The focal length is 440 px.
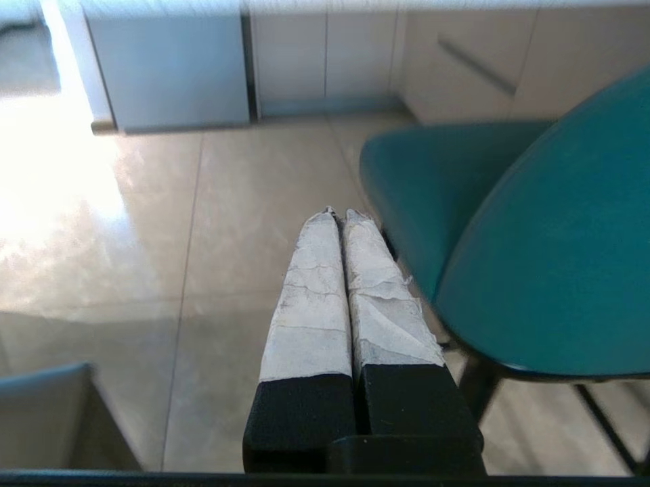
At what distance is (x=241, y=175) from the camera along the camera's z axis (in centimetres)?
175.0

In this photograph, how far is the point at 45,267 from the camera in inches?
49.43

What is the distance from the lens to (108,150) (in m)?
1.878

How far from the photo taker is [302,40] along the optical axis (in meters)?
1.952

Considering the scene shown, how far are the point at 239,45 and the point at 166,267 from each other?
1.072 metres

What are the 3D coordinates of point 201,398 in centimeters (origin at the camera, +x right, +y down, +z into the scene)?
(-27.3, 34.2, 94.7)

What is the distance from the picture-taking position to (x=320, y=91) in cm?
209.9

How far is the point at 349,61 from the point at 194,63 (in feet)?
2.294

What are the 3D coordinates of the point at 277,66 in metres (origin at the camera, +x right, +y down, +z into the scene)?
(-0.221, -0.803, 1.991)

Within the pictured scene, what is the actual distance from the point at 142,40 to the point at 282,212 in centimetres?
94.9

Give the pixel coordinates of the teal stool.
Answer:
(596,237)

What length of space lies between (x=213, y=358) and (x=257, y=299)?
222 millimetres

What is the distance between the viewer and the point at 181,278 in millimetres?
1251

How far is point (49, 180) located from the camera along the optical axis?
165.6 centimetres

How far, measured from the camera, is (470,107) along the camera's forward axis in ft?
4.379

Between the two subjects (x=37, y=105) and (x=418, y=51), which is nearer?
(x=418, y=51)

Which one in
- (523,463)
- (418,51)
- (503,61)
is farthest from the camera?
(418,51)

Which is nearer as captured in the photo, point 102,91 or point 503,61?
point 503,61
